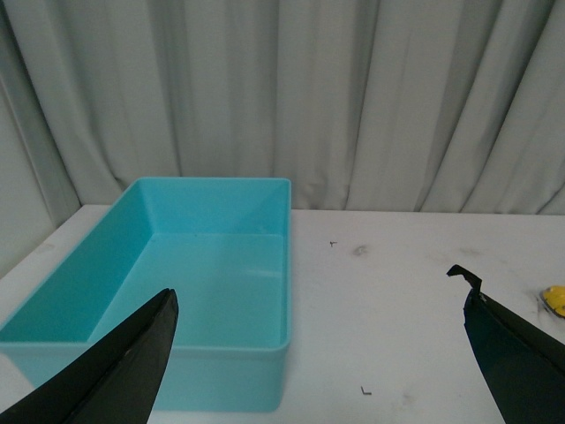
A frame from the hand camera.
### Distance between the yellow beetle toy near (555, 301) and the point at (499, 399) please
45.9 centimetres

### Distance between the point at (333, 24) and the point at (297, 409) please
45.4 centimetres

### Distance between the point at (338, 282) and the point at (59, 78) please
48.6 centimetres

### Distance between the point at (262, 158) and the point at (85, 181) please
29.9 centimetres

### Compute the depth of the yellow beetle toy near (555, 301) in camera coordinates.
43.7 centimetres

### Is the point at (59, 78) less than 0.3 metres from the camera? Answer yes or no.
no

